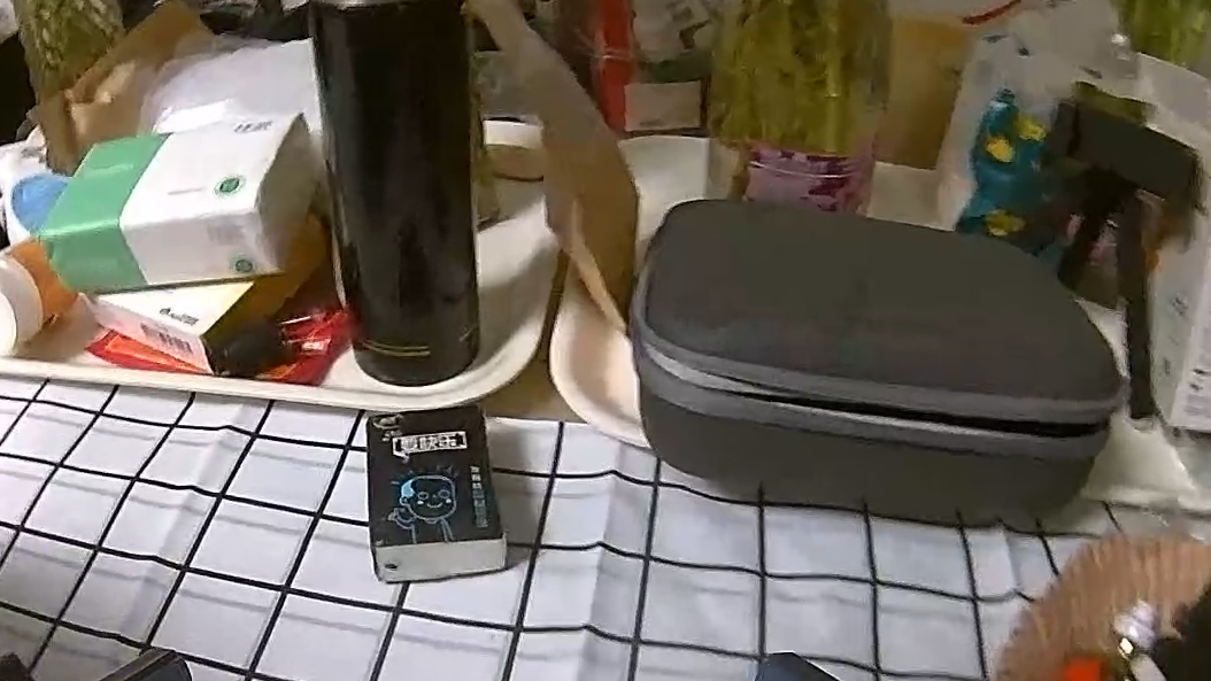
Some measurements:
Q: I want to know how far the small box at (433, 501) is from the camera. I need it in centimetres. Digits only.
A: 33.4
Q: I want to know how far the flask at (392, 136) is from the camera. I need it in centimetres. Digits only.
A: 33.4
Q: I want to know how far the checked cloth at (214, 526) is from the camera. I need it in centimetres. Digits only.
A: 36.5
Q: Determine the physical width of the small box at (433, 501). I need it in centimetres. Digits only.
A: 5.0
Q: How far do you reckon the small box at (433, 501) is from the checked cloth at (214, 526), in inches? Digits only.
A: 4.1
